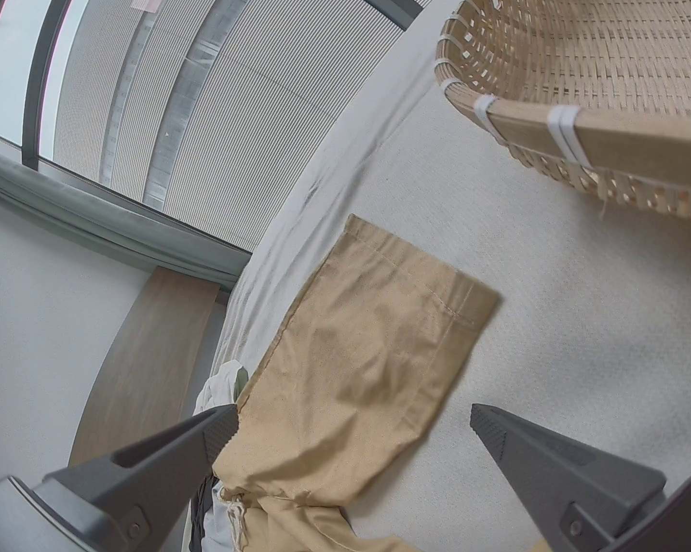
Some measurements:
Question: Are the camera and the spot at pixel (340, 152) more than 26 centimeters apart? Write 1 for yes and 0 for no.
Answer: 1

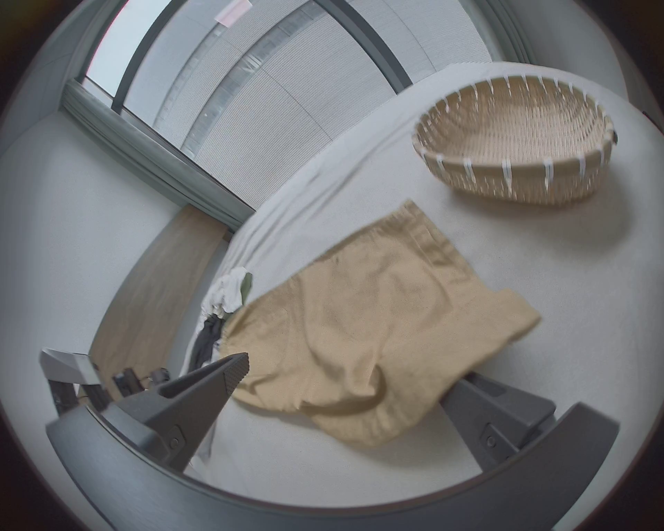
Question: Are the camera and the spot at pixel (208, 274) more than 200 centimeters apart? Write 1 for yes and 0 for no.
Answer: 0

